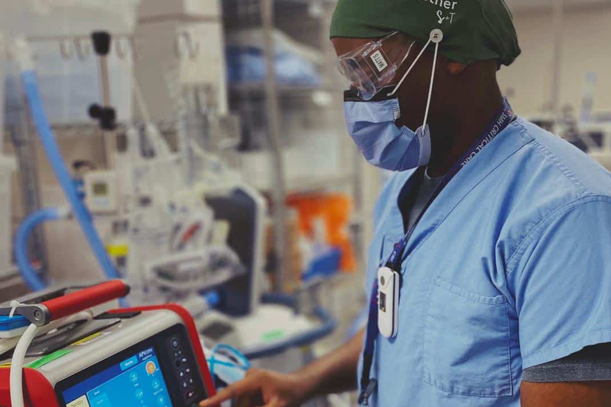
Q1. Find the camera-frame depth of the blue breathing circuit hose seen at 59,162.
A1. 193.1 centimetres.

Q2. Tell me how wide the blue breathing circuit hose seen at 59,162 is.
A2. 2.9 centimetres.

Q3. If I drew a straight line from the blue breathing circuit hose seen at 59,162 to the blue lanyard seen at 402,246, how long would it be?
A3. 107.7 centimetres.

